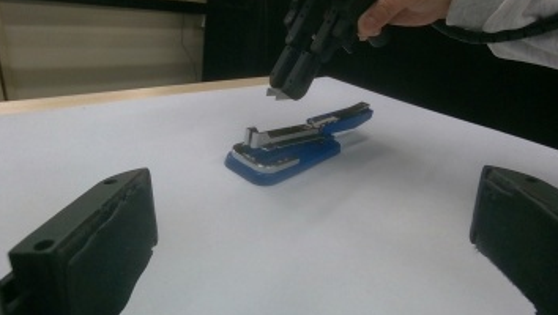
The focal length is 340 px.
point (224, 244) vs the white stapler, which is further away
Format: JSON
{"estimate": null}

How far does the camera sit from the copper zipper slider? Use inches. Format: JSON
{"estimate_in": null}

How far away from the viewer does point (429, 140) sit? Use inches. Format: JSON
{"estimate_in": 18.9}

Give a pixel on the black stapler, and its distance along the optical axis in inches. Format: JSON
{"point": null, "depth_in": null}

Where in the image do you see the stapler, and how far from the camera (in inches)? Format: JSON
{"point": [292, 144], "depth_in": 12.9}

